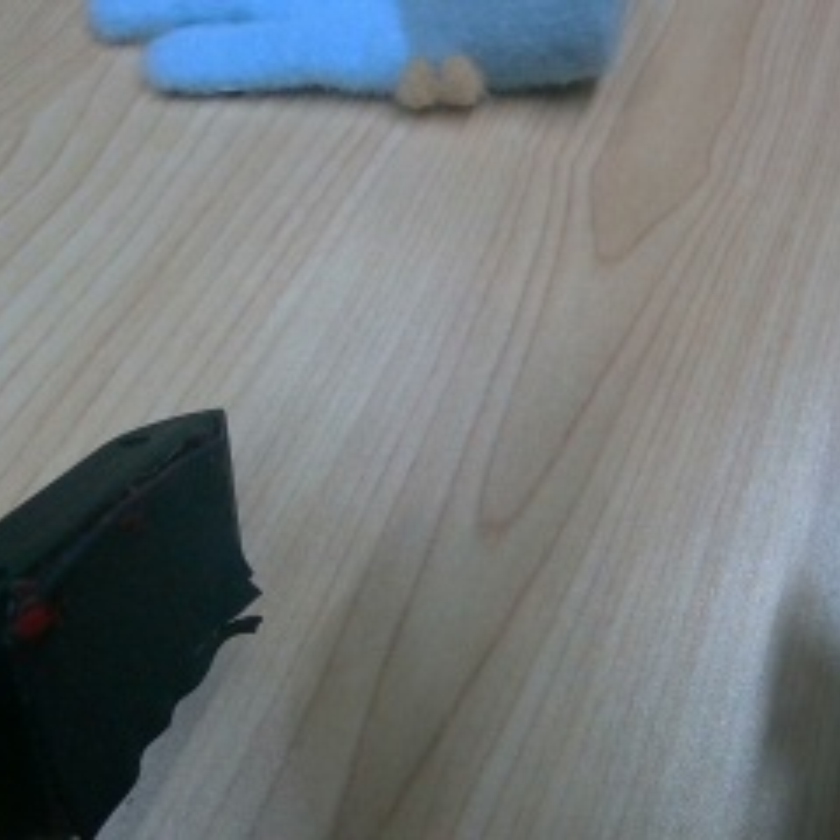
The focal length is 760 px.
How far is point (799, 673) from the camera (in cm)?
10.7
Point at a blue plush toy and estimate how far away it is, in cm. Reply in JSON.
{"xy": [425, 50], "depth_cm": 16.0}
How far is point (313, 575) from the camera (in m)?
0.114
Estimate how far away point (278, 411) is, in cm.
12.9
